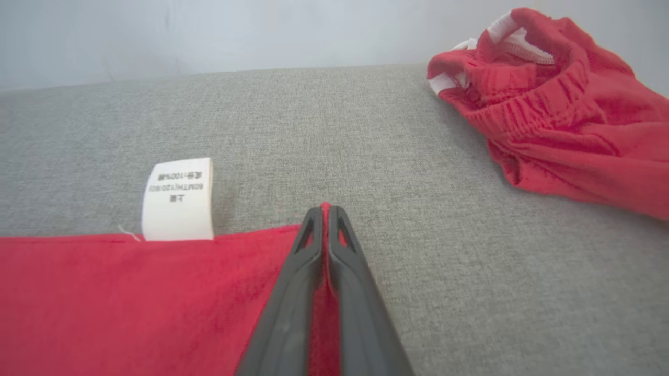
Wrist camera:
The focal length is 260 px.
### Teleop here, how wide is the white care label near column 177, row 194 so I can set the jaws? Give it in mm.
24 millimeters

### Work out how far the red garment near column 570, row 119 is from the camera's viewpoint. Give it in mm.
110 millimeters

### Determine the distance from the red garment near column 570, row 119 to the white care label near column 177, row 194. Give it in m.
0.168 meters

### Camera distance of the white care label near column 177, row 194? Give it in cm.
9.7 centimeters

